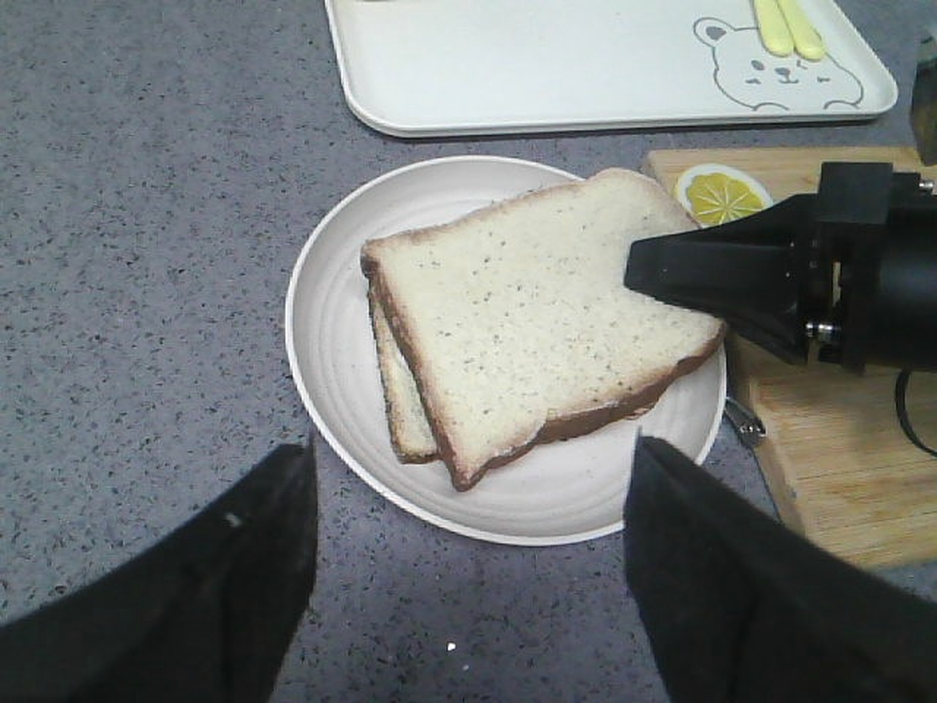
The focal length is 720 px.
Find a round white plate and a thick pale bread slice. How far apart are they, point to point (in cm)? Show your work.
Round white plate: at (561, 494), depth ≈ 30.1 cm
Thick pale bread slice: at (524, 340), depth ≈ 29.3 cm
Offset in the image plane ≈ 6.7 cm
Depth offset = 30.1 − 29.3 = 0.8 cm
Total distance = √(offset in the image plane² + depth offset²) = √(6.7² + 0.8²) = 6.7 cm
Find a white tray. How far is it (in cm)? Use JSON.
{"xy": [431, 66], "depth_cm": 44.1}
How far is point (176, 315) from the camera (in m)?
0.321
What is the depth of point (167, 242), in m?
0.340
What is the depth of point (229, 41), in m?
0.421
